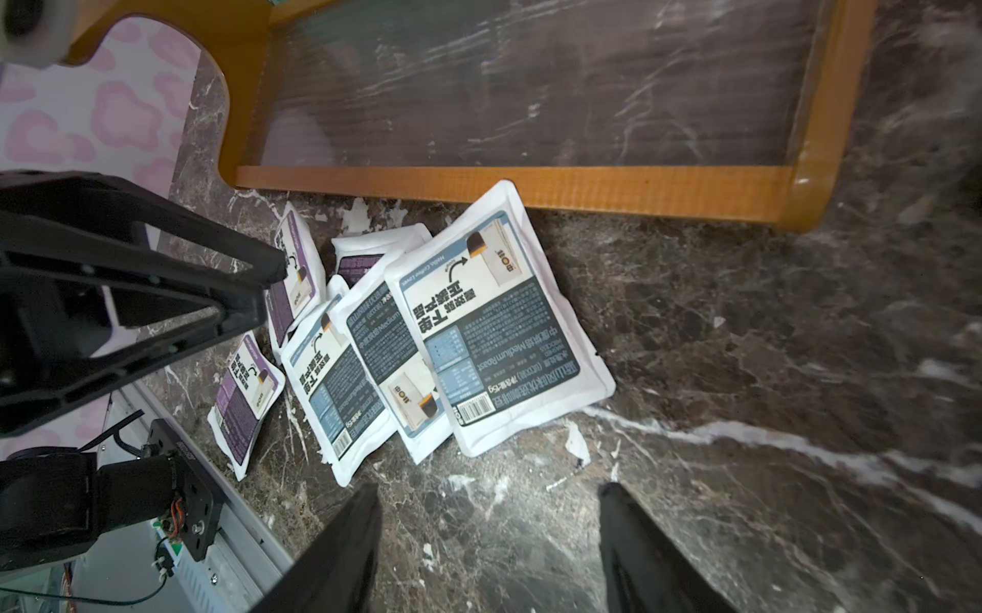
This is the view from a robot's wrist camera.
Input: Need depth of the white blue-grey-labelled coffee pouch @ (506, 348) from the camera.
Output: approx. 190 millimetres
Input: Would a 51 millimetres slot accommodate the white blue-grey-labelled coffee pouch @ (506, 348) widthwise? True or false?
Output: false
